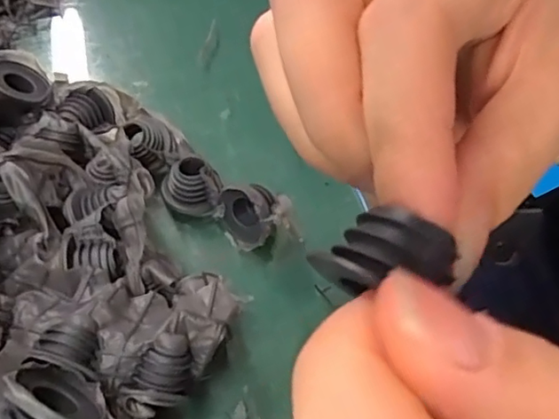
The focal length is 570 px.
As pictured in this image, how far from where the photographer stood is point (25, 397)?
0.154 m

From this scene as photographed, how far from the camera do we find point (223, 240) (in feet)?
0.845

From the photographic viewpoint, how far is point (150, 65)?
32.0 centimetres

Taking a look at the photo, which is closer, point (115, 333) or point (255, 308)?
point (115, 333)

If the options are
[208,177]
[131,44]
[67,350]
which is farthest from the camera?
[131,44]

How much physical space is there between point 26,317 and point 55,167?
0.228 feet

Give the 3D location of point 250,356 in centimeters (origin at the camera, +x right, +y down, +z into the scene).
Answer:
(-1.1, 5.8, 22.7)

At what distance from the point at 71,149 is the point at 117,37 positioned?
0.332 feet

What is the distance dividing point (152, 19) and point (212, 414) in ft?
0.771

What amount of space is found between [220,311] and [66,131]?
0.114 m

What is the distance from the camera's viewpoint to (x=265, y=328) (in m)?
0.233

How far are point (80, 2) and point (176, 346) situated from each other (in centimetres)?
24.0

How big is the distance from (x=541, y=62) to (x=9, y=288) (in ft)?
0.611

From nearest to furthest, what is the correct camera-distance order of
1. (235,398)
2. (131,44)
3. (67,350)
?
1. (67,350)
2. (235,398)
3. (131,44)

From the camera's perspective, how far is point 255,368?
0.738 ft

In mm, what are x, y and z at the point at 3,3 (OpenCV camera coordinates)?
(-162, -121, 329)

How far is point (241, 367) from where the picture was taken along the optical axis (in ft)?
0.740

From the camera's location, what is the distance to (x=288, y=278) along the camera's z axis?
9.69 inches

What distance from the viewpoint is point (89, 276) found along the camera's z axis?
213 mm

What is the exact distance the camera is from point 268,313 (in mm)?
236

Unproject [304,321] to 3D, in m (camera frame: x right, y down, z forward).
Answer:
(0.010, 0.046, 0.233)

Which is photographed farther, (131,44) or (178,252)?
(131,44)
